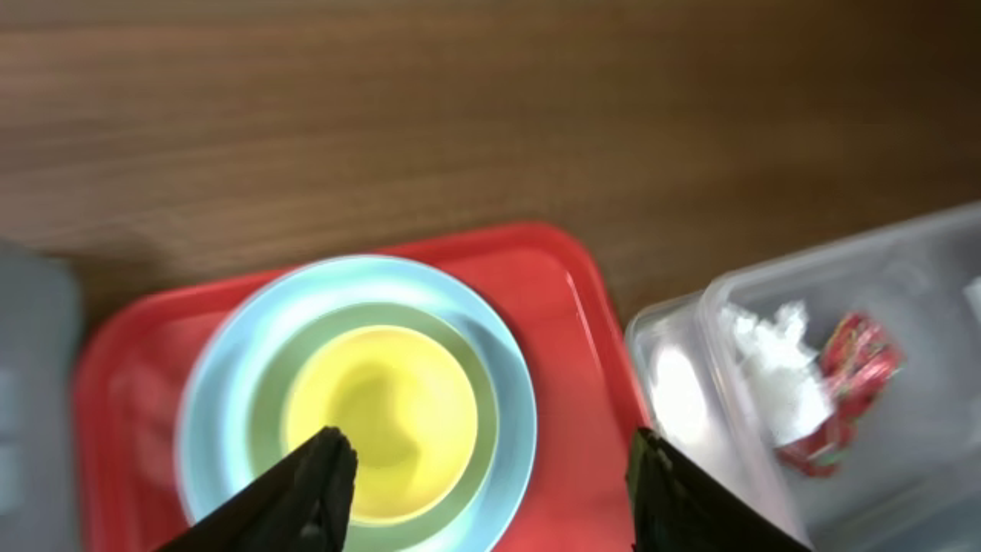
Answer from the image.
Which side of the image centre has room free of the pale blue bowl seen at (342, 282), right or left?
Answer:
right
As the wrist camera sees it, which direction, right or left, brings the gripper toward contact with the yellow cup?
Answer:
left
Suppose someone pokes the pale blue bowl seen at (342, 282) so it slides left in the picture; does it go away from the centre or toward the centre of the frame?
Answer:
away from the centre
